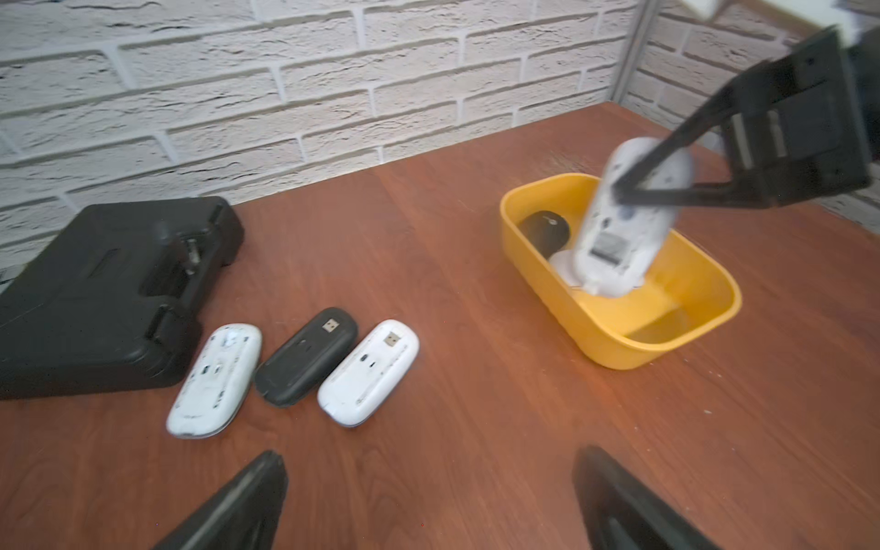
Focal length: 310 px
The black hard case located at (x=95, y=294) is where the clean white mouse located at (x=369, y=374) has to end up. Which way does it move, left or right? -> Left.
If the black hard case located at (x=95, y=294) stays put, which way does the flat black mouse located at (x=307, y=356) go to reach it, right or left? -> Left.
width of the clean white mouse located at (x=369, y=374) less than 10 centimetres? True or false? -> True.
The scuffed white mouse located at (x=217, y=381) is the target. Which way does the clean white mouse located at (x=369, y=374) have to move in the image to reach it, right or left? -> Left.
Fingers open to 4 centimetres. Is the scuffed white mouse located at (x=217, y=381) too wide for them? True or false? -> True.
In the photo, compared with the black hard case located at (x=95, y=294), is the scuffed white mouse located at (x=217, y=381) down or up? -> Down.
